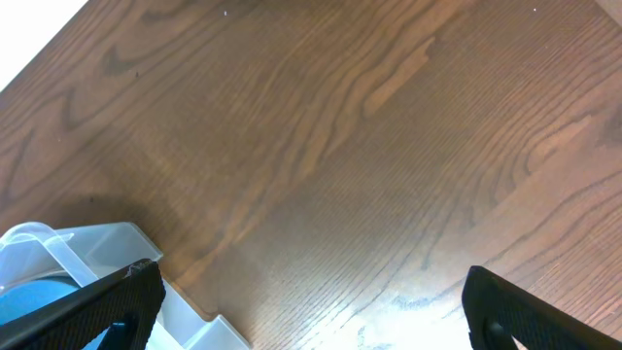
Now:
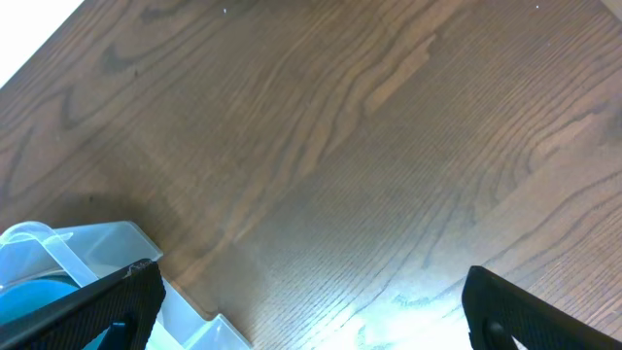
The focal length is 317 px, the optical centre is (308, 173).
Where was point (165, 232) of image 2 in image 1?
[165, 233]
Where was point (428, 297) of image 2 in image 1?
[427, 297]
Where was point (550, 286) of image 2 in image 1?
[549, 287]
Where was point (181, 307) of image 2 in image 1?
[181, 308]
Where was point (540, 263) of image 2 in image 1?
[539, 264]
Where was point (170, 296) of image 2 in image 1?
[170, 296]
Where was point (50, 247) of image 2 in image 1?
[51, 247]
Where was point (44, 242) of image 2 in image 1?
[45, 243]
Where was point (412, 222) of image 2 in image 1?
[411, 223]
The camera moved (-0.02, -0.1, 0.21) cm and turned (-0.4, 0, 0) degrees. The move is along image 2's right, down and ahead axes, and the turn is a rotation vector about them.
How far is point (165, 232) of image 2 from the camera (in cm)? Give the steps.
In image 1: (165, 233)
Lens distortion: small
With the camera's turn undone = (165, 233) rotated by (0.4, 0, 0) degrees = (165, 231)
Disparity in y = 231 - 232 = -1 px, too small to triangulate
Depth by eye ~ 39.8 cm
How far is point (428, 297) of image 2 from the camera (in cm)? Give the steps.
In image 1: (427, 297)
Lens distortion: small
With the camera's turn undone = (427, 297) rotated by (0.4, 0, 0) degrees = (427, 294)
Disparity in y = 294 - 297 = -3 px, too small to triangulate
Depth by eye ~ 37.6 cm
